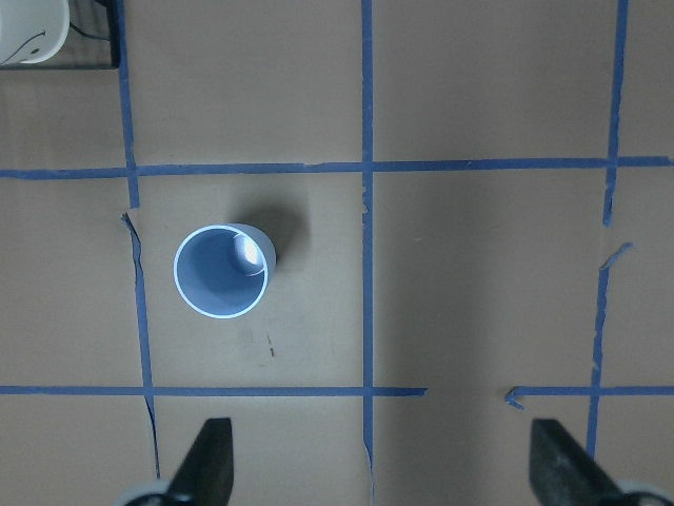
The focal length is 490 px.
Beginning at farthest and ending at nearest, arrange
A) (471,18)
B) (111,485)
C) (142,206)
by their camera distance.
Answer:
(111,485)
(142,206)
(471,18)

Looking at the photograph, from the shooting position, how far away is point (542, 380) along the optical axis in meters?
0.52

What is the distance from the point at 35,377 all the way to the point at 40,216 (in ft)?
0.59

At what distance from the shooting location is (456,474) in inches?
21.09

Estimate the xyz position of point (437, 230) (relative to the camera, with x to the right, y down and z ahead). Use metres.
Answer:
(0.099, -0.025, 0.494)

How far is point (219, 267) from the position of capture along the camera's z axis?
486mm

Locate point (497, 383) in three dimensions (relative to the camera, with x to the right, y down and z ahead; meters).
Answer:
(0.167, 0.136, 0.518)

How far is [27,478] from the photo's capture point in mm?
555

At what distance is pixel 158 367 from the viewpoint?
1.734 ft

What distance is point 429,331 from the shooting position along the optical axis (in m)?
0.51

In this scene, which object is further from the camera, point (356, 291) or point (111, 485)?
point (111, 485)

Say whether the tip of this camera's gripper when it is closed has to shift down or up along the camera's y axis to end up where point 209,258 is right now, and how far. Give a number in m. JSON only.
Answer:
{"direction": "up", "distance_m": 0.054}

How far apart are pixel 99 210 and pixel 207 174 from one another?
0.394 feet

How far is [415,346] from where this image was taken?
51.4 centimetres

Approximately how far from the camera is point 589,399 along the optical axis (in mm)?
517

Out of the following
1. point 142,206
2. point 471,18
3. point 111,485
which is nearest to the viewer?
point 471,18

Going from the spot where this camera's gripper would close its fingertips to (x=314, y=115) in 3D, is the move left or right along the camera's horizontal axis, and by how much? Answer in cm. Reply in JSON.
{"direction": "left", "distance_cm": 3.7}

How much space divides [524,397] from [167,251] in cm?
40.7

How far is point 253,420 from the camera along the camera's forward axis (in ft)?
1.75

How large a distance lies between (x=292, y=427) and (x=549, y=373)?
280mm

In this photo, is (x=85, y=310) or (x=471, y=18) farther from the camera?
(x=85, y=310)

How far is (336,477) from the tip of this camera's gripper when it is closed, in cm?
42.5

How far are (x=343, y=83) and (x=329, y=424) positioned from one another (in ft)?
1.17

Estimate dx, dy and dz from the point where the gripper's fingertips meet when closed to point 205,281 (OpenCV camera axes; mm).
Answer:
(-136, -33, 292)

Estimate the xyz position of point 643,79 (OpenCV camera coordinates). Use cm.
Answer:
(29.0, -16.8, 46.4)

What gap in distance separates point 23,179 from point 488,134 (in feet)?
1.55
